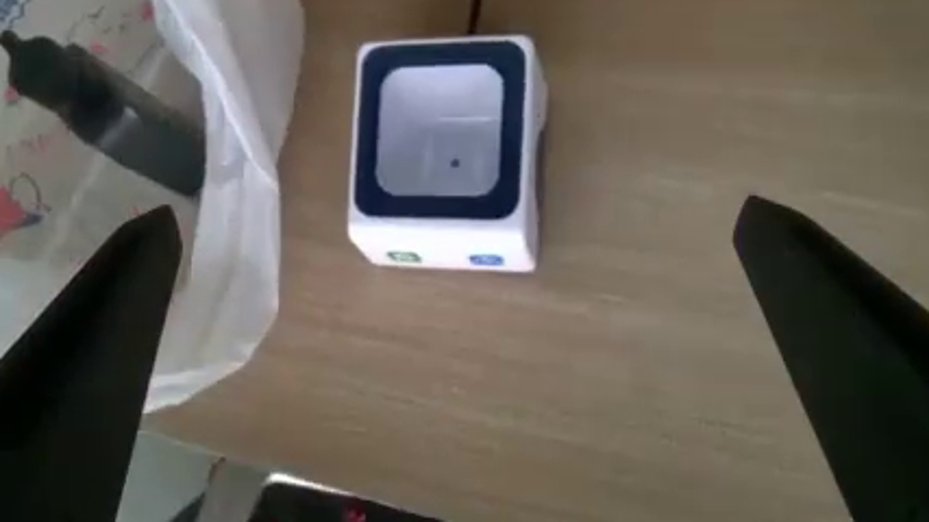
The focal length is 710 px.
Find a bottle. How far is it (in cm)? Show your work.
Position in the image: (112, 114)
Edge pixels: (82, 140), (124, 77)
Apparent span = √((124 - 82)² + (140 - 77)²) = 76 px
Actual span ≈ 4.1 cm
Distance from the camera = focal length × actual span / apparent span = 710 × 4.1 / 76 = 38.3 cm
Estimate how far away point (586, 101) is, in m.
0.407
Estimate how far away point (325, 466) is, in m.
0.403
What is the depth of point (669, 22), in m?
0.403
